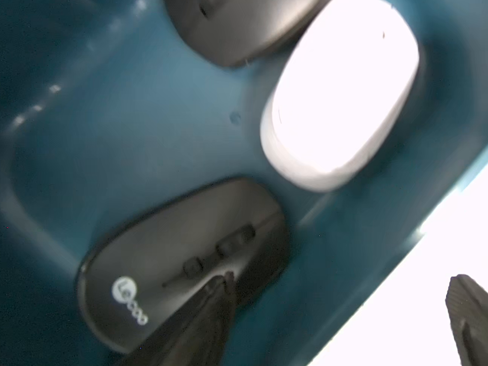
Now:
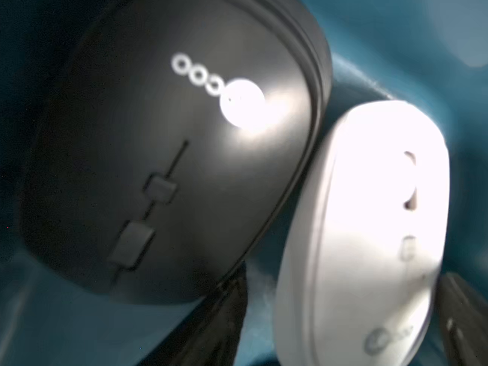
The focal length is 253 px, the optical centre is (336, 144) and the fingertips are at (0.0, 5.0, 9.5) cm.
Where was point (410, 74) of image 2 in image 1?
out of view
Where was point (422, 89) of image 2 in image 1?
[409, 3]
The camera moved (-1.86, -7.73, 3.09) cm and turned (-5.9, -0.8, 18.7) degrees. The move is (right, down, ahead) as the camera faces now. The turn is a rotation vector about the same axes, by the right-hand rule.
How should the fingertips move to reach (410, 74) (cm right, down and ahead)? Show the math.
Same point in image 1: out of view, so can't triangulate
Depth ≈ 9.5 cm
Right of the camera ≈ 2.8 cm
Down from the camera ≈ -2.4 cm
From the fingertips = (right, down, depth) - fingertips = (2.8, -2.4, 9.5) - (0.0, 5.0, 9.5) = (2.8, -7.4, 0.0) cm
If I closed now, would that point be between the fingertips? no
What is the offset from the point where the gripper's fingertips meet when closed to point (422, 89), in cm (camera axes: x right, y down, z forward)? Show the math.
Same point in image 1: (409, 3)
Lens distortion: small
Corrected for the turn = (409, 3) rotated by (5.9, 0.8, -18.7) degrees = (361, -52)
Shift in y = -52 - 89 = -141 px
Pixels from centre = -52 - 144 = -196 px
Depth = (focal length · move down - pixels from centre · move ahead) / shift = (253 · (-7.73) - (-196) · 3.09) / (-141) = (-1955.69 - (-605.64)) / (-141) = -1350.05 / (-141) = 9.6 cm
Right of the camera ≈ 3.3 cm
Down from the camera ≈ -1.9 cm
From the fingertips = (right, down, depth) - fingertips = (3.3, -1.9, 9.6) - (0.0, 5.0, 9.5) = (3.3, -6.9, 0.1) cm
If I closed now, would that point be between the fingertips? no
